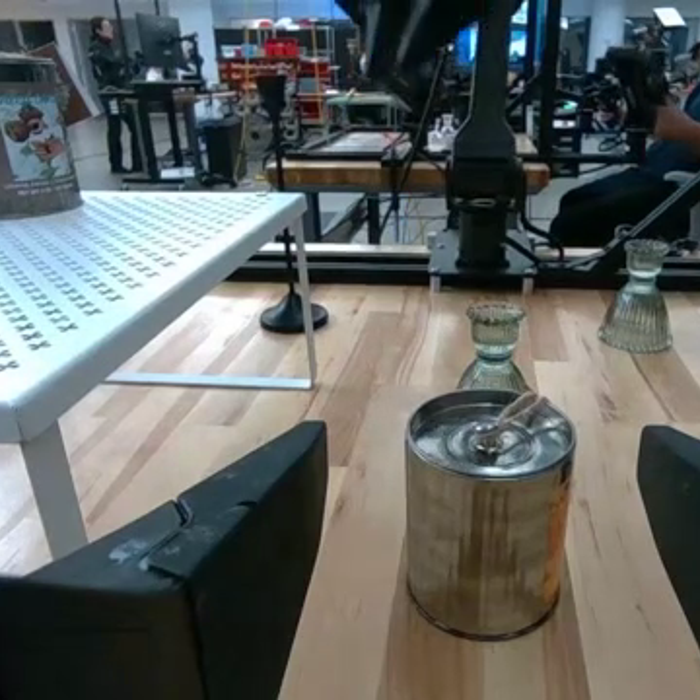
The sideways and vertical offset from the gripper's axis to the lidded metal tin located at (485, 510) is 0.011 meters to the right and 0.094 meters down.
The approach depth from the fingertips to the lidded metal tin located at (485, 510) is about 0.127 meters.
